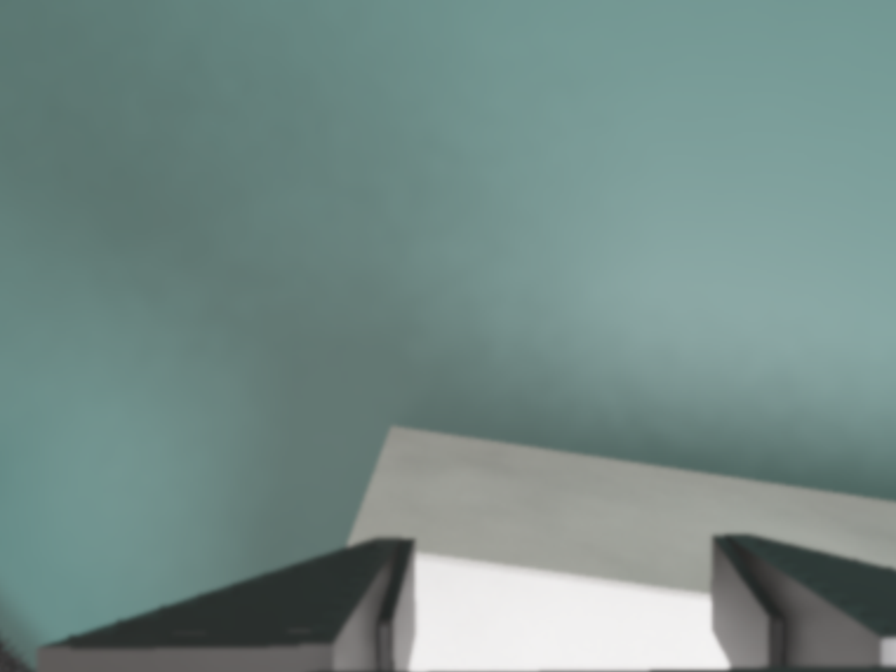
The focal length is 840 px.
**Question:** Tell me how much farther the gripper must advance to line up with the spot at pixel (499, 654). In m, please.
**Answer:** approximately 0.006 m

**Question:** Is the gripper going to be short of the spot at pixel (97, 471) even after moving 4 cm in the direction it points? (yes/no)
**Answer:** yes

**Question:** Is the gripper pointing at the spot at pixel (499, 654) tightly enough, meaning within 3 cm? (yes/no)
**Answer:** yes

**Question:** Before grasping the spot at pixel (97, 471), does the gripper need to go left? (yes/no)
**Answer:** yes

